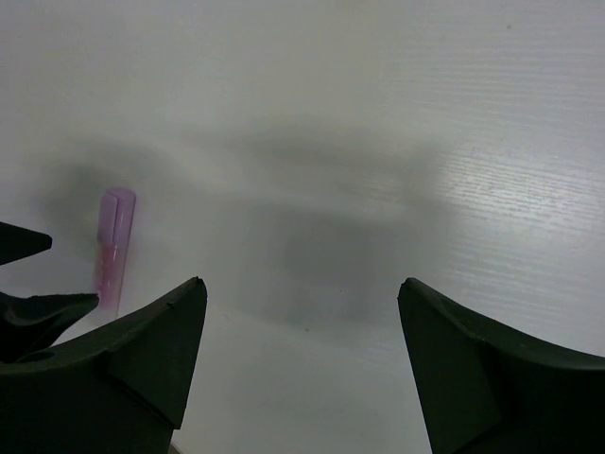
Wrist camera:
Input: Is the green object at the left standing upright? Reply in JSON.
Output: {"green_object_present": false, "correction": "The object at the left is pinkish-purple, not green, and it is lying flat."}
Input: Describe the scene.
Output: A pale, mostly bare surface fills the view, with soft shadows across the middle and brighter light at the right. A slim pinkish-purple object lies near the left edge, next to two dark finger-like shapes. Two dark gripper fingers reach in from the bottom of the photo.
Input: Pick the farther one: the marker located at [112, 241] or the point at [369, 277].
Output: marker located at [112, 241]
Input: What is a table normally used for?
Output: Holding things or working on
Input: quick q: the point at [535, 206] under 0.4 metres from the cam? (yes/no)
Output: Yes.
